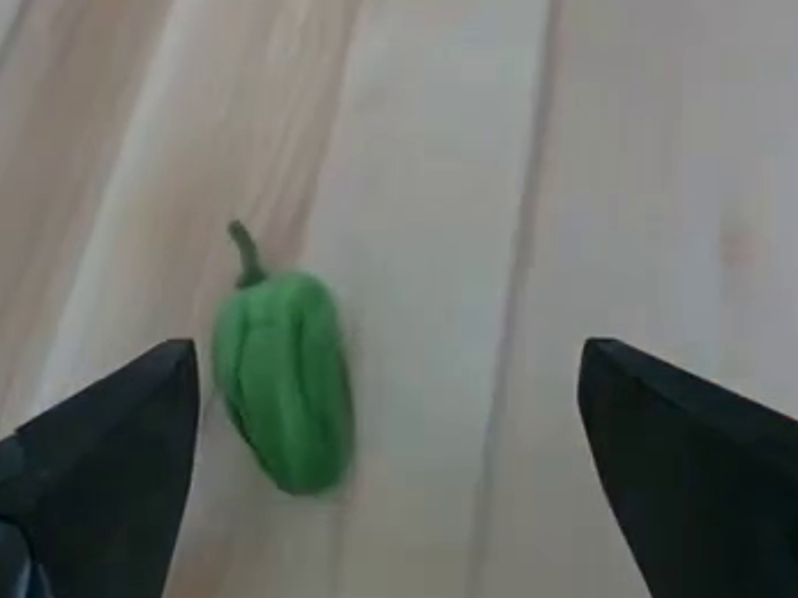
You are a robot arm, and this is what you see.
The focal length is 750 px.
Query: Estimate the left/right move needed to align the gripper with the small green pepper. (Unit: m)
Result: Left by 0.017 meters
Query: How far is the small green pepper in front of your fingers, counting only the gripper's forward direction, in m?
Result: Roughly 0.018 meters
